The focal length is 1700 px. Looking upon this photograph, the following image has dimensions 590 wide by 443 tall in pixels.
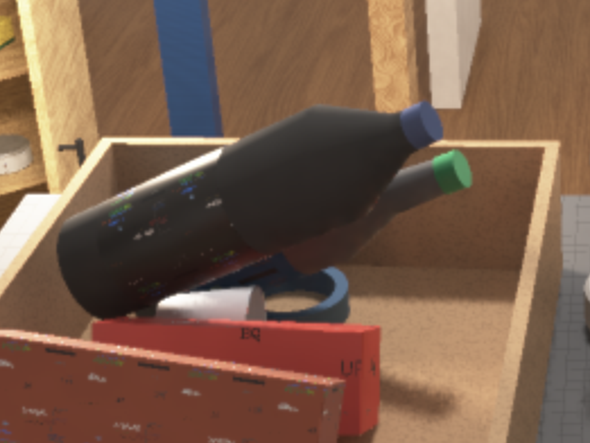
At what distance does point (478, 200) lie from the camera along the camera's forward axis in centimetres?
143.6

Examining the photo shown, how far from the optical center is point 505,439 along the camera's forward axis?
103.7 cm

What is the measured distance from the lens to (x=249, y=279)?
134.7cm

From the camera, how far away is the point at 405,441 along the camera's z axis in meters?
1.247

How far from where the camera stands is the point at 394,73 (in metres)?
2.740

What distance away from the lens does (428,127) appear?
116.5 cm

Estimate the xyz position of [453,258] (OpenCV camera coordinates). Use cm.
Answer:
(13.7, 3.2, 146.8)

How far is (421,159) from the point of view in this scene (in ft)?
4.690

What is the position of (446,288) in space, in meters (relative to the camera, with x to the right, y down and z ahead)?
(0.129, 0.057, 1.443)

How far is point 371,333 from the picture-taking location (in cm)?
123.6

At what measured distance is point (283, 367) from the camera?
3.987ft
